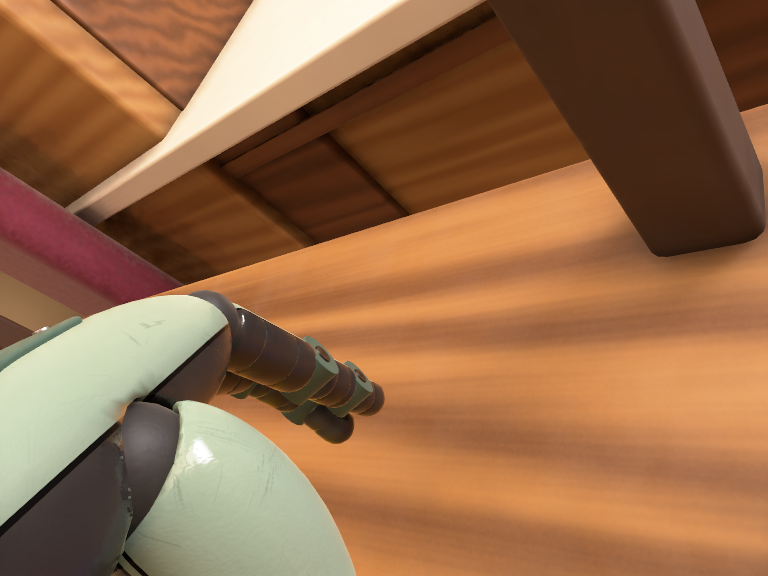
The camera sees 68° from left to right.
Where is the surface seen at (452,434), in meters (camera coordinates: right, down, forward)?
(0.033, 0.070, 0.273)

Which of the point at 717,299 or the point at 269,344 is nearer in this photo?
the point at 269,344

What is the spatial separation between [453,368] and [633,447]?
101 millimetres

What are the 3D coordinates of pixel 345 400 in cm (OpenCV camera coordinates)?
(-1.1, 3.2, 16.2)

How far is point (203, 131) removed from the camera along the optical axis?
716 millimetres

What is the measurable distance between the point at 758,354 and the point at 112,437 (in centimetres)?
21.4

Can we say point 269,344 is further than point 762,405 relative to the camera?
No

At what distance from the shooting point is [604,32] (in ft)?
0.564

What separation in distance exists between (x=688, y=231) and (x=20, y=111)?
965mm

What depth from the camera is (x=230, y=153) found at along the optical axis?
2.856ft

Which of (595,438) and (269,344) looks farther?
(595,438)

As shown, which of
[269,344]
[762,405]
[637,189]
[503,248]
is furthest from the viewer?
[503,248]

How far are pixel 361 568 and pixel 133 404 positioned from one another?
0.221 m

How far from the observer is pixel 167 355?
87 mm

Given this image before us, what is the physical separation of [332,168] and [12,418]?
0.797 m

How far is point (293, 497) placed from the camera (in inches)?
3.07

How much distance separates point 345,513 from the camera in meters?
0.290

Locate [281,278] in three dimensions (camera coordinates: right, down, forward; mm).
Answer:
(-85, -8, 477)

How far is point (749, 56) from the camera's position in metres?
0.533

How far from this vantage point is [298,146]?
2.642 feet

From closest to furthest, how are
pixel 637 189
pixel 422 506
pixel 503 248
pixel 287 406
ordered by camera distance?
pixel 287 406 < pixel 637 189 < pixel 422 506 < pixel 503 248

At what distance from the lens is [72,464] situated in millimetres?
61

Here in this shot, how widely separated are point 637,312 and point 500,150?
536 millimetres
